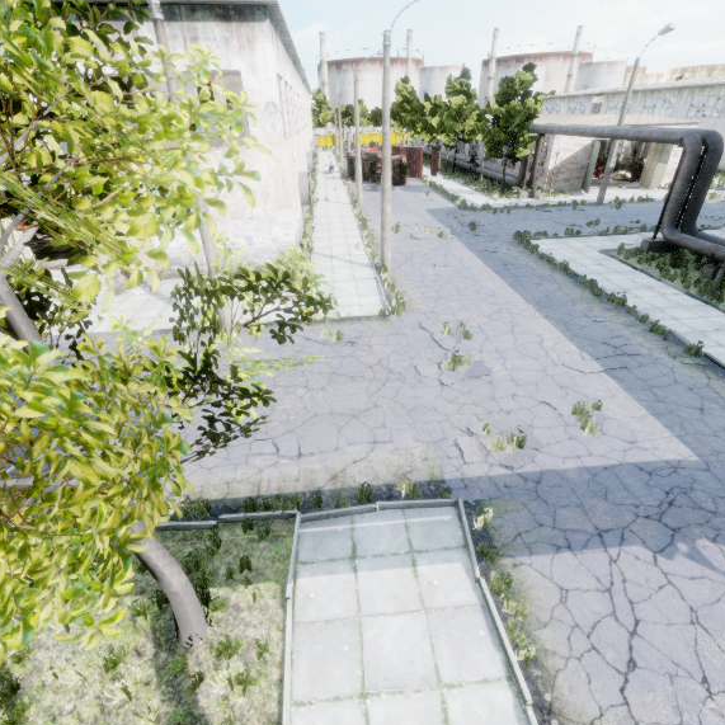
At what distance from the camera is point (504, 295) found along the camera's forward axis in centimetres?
1684

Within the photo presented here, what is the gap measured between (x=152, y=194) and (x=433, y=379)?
9404 millimetres

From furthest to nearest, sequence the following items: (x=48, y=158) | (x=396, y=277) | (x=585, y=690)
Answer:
(x=396, y=277)
(x=585, y=690)
(x=48, y=158)

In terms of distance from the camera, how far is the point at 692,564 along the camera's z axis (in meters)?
6.64

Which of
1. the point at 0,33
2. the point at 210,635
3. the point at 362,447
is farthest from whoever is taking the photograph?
the point at 362,447

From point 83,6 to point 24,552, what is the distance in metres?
4.09

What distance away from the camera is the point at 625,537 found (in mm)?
7101

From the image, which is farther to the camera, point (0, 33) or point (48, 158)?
point (48, 158)

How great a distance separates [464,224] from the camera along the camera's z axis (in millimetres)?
27393

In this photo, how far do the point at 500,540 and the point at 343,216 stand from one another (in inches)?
1101

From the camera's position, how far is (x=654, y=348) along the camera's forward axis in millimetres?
12747

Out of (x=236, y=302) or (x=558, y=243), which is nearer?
(x=236, y=302)

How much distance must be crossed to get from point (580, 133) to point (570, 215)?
16.6ft

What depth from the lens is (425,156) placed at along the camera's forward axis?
66.9 meters

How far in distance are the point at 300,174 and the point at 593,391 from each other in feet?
72.2

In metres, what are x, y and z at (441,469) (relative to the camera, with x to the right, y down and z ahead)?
(1.69, 2.30, 8.64)

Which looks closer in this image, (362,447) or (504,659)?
(504,659)

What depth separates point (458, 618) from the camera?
6.01 m

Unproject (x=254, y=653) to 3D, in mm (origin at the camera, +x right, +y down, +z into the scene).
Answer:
(-1548, 4177, 5697)

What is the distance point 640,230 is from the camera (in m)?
24.5

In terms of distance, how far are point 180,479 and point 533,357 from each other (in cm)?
1164

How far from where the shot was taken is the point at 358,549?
23.2 ft

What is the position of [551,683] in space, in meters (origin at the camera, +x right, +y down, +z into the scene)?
(2.52, 4.29, 5.27)
